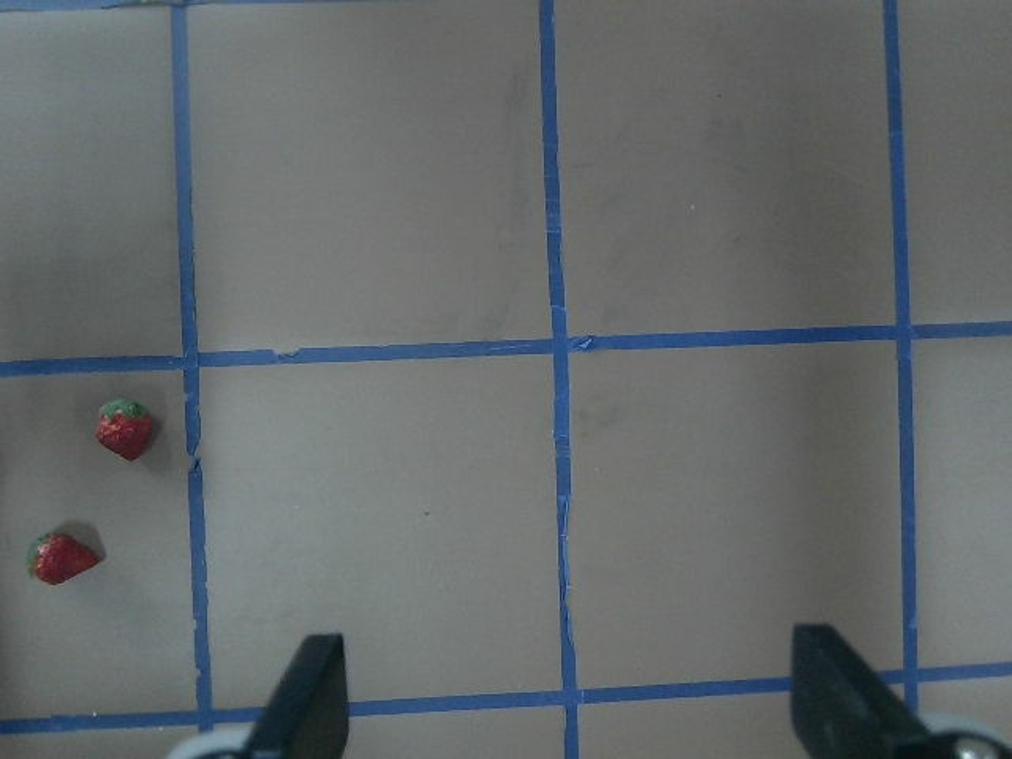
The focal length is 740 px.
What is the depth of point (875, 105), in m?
0.49
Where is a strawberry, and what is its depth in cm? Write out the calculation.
Position in the image: (124, 422)
Edges: (112, 450), (136, 401)
Size in pixels = sqrt((136 - 112)^2 + (450 - 401)^2) = 55 px
True size ≈ 3.3 cm
Distance = focal length * true size / size in pixels = 740 * 3.3 / 55 = 44.4 cm
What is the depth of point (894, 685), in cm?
50.6
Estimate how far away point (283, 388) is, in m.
0.48
